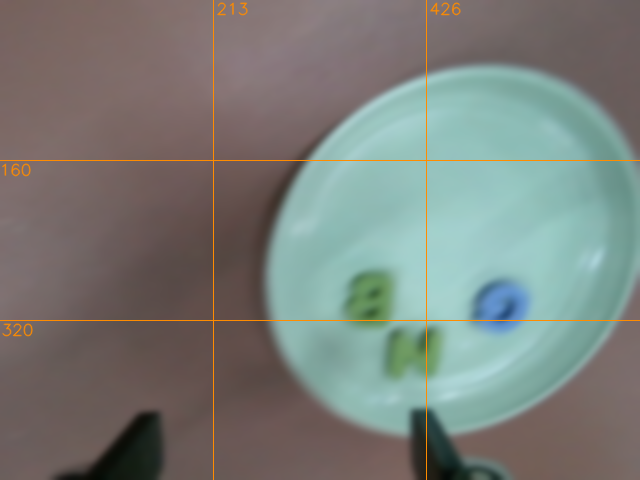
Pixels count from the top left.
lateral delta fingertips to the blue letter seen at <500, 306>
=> 4.7 inches to the right.
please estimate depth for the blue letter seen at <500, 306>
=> 9.6 inches.
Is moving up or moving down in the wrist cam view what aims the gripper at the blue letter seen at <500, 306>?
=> Up.
